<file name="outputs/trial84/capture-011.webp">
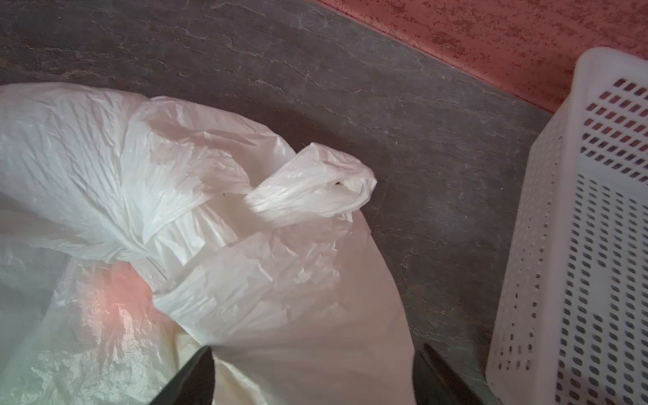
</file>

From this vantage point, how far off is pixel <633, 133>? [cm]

31.9

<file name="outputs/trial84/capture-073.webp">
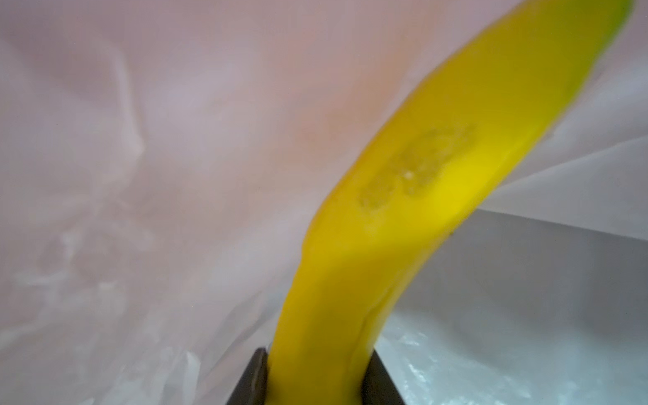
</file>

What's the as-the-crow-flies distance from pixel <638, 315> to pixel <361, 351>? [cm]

14.2

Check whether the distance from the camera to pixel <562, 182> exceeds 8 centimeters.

yes

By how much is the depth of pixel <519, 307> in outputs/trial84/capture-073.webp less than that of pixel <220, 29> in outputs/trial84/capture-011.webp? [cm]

22.4

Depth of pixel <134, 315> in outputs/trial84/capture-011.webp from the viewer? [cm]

18.3

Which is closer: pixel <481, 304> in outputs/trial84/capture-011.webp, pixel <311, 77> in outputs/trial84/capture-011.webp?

pixel <481, 304> in outputs/trial84/capture-011.webp

